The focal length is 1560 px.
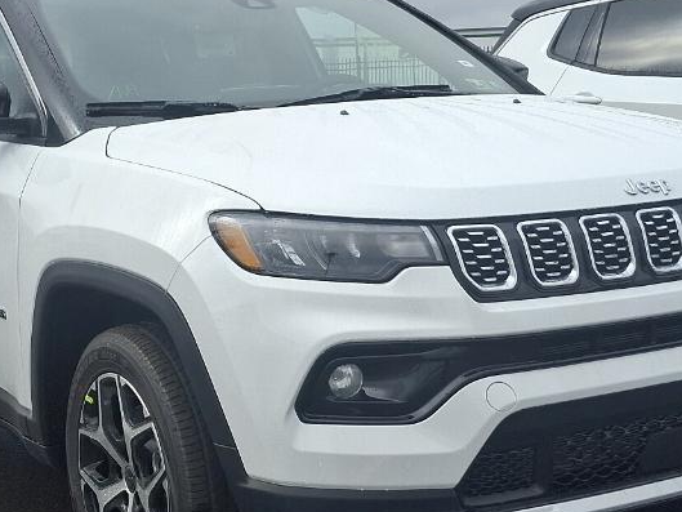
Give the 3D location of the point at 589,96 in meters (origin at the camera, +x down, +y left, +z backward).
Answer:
(-0.85, -1.33, -8.38)

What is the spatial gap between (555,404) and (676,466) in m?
0.46

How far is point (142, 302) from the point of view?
3942 millimetres

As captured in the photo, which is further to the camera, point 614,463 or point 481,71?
point 481,71

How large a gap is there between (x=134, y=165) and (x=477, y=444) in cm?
124

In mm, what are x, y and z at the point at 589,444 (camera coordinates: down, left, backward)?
(443, -585, -3677)

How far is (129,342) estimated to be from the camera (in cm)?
404

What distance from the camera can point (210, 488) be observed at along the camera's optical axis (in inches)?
152

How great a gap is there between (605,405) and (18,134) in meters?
1.99

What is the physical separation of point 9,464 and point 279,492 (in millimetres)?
2790

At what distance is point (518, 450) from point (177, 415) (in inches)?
33.9

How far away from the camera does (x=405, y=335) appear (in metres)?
3.50

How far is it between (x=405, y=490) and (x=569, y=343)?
509mm

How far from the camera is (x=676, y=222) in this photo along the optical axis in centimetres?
385

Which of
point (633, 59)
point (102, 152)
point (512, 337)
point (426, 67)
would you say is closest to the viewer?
point (512, 337)

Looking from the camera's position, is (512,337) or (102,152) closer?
(512,337)

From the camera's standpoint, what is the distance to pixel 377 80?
4961mm

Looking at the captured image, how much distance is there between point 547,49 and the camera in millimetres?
8891

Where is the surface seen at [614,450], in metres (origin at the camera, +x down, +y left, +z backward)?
(0.46, -0.65, -3.71)

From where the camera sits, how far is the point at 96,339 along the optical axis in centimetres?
420

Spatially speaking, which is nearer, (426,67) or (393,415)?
(393,415)

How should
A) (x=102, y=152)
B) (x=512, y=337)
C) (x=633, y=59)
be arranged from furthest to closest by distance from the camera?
(x=633, y=59) > (x=102, y=152) > (x=512, y=337)

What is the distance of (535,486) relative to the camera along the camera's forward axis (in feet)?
12.0
